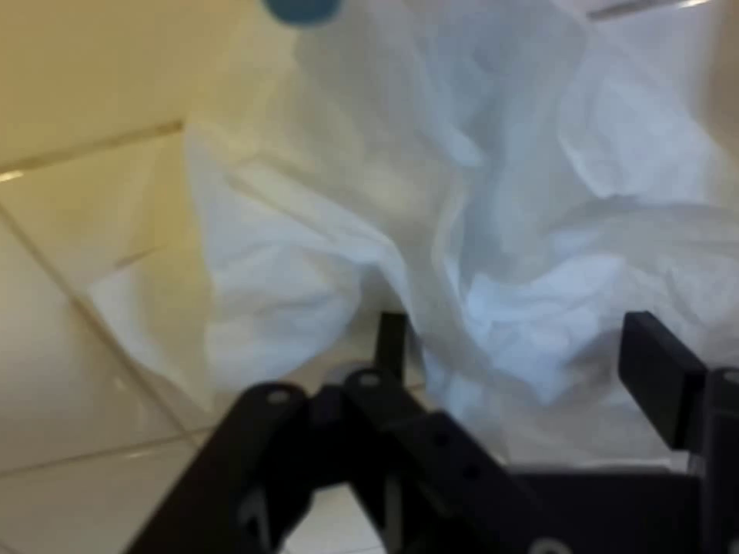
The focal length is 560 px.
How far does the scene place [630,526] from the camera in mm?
81

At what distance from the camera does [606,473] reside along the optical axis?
0.304 ft

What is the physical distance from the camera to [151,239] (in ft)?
0.524

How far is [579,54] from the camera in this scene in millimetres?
123

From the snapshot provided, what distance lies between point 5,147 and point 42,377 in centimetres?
8.4

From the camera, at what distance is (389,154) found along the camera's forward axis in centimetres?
13.5

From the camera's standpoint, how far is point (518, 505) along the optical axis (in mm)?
75

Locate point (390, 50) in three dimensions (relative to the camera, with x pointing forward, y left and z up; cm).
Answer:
(12.2, -0.5, 4.9)

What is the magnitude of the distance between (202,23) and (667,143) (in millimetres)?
111

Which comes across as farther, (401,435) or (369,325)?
(369,325)

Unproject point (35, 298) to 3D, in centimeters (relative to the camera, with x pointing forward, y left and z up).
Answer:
(17.3, 9.7, -0.6)

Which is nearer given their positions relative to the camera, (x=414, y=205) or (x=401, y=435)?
(x=401, y=435)

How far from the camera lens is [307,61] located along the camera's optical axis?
12.5 cm

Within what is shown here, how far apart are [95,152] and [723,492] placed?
14.8cm

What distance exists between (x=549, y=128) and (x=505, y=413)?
0.090 metres

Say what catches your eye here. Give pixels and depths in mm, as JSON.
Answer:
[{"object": "serviette", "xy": [506, 192], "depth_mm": 138}, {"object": "counter", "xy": [21, 332], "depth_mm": 181}]

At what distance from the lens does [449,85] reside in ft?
0.414
